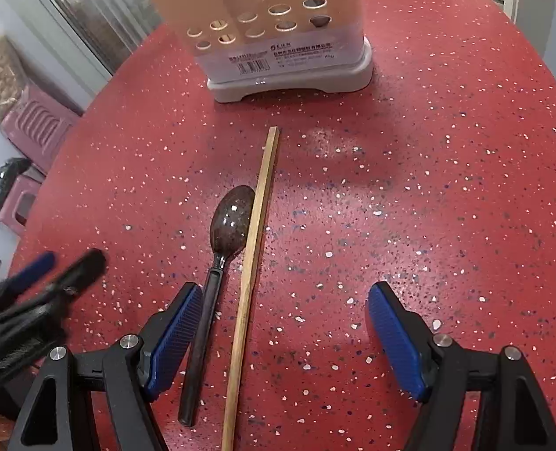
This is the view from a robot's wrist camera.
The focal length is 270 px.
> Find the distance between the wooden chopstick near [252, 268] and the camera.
0.159 m
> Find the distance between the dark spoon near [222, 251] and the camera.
0.171 m
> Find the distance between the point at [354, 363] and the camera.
0.123 m
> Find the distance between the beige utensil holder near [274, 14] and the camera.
0.145 m
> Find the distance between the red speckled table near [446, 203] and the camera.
0.140 m
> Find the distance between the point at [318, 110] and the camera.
0.201 m
